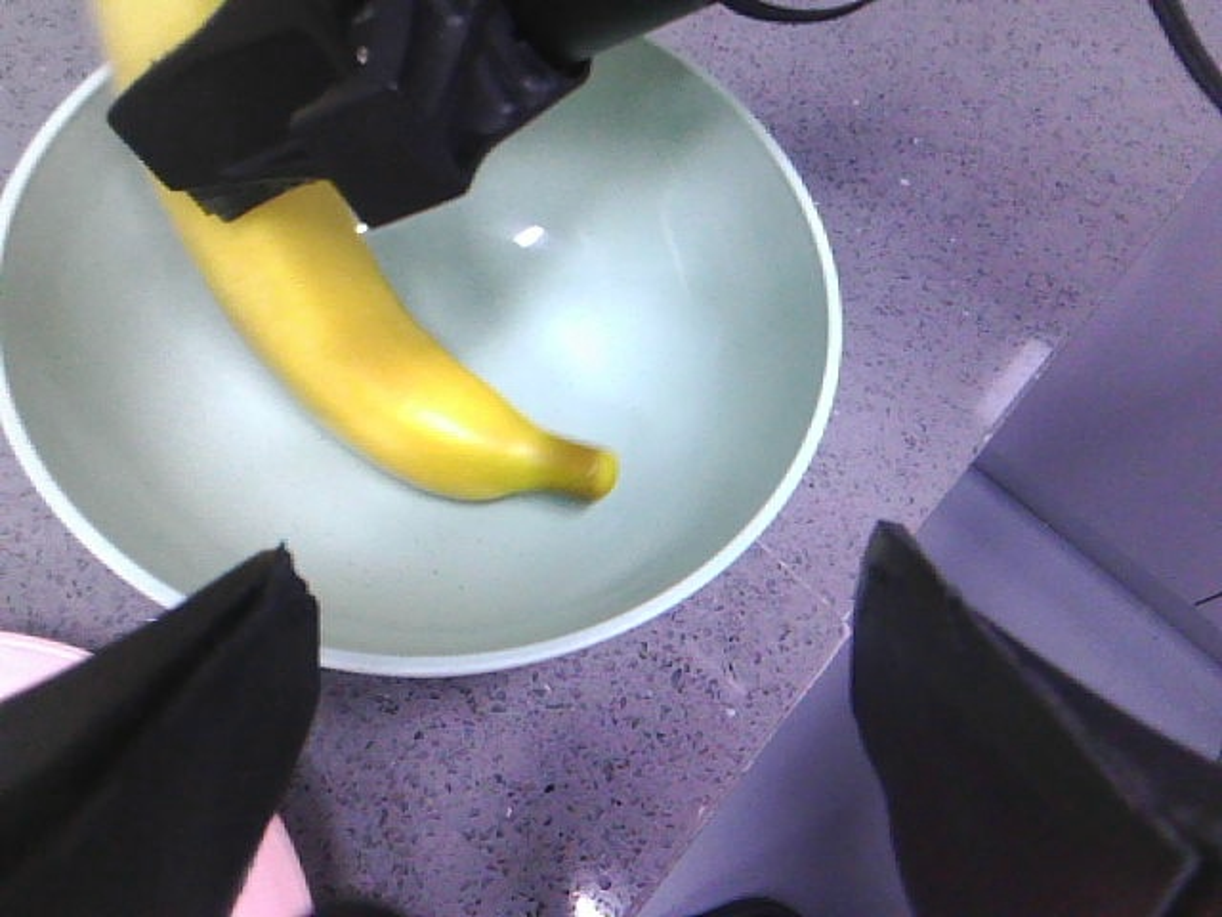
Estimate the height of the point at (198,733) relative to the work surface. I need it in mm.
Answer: It's 183 mm up.
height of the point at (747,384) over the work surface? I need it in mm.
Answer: It's 63 mm up.
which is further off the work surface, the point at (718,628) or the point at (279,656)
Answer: The point at (279,656) is higher.
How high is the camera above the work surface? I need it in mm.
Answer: It's 275 mm up.
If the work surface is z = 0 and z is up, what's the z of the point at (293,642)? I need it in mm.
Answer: It's 168 mm up.
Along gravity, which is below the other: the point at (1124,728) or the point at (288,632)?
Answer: It's the point at (288,632).
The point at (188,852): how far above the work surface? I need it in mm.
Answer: Its height is 178 mm.
